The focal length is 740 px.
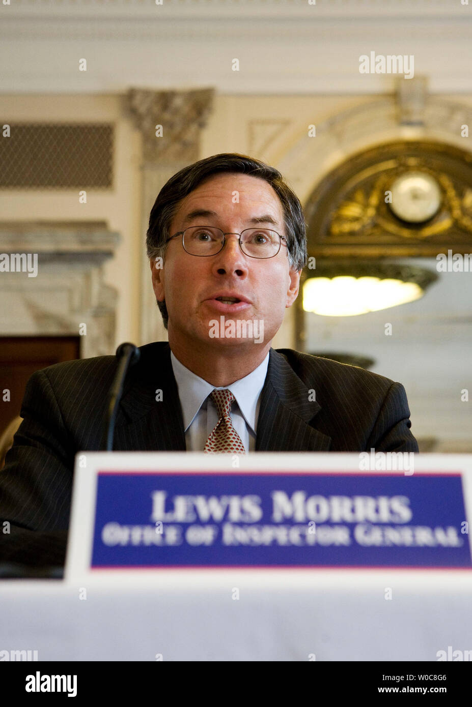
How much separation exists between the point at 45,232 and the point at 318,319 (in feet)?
7.04

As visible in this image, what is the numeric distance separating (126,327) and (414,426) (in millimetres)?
2237

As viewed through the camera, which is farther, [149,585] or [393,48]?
[393,48]

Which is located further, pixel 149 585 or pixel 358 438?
pixel 358 438

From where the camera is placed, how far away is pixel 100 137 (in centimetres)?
573

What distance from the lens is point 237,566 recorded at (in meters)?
0.73

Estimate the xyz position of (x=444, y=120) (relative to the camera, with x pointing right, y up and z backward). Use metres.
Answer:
(1.58, 1.76, -5.63)

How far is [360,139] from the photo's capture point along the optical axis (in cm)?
567

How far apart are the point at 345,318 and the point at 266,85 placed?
1.90m

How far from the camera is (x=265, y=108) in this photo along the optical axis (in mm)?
5703

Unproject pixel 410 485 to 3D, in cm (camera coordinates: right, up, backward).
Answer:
(19, -14, -81)

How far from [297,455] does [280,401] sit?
0.81 metres

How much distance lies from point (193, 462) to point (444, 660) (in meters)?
0.31

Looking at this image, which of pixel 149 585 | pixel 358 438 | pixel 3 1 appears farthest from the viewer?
pixel 3 1

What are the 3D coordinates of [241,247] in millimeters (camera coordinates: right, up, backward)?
(11, 238, -1670)

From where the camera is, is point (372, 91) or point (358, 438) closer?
point (358, 438)

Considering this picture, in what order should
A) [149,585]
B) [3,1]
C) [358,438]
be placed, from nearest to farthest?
[149,585] → [358,438] → [3,1]

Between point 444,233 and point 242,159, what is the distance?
13.5ft

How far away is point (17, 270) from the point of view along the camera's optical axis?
5668mm

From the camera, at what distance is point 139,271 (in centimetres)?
555

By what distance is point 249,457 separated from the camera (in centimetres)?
80

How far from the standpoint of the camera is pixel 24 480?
1.41 metres

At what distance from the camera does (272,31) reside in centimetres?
560
